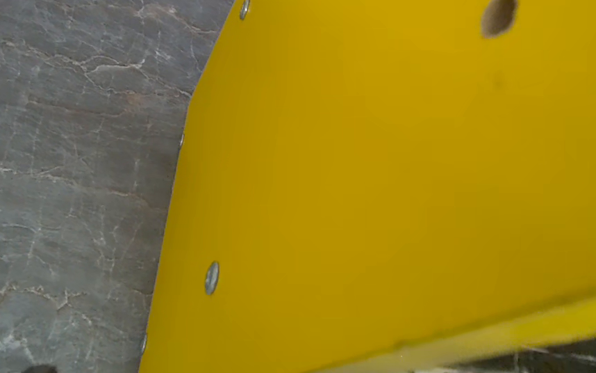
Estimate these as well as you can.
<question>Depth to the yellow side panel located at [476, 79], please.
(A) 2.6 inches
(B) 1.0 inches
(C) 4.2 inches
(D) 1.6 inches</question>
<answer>A</answer>
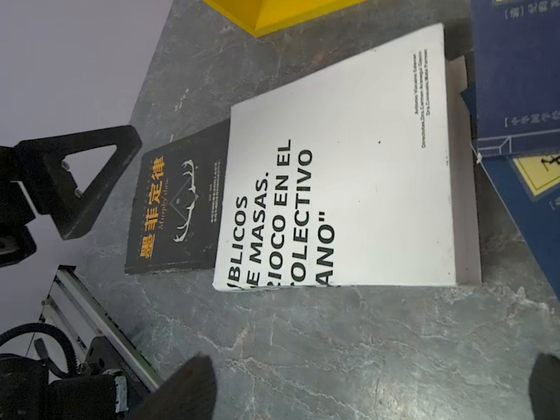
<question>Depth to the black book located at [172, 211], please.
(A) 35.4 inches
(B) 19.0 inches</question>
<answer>B</answer>
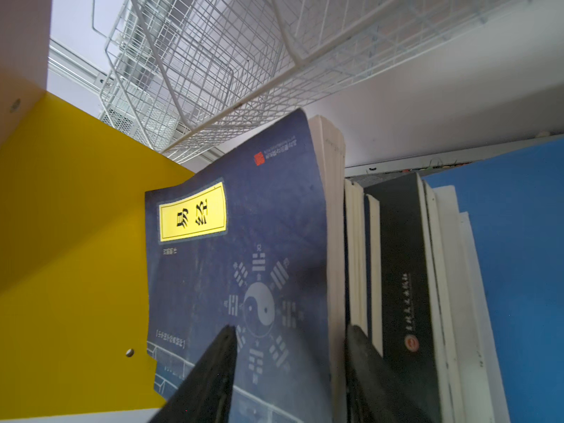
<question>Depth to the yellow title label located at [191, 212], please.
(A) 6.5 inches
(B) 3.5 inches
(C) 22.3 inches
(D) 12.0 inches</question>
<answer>A</answer>
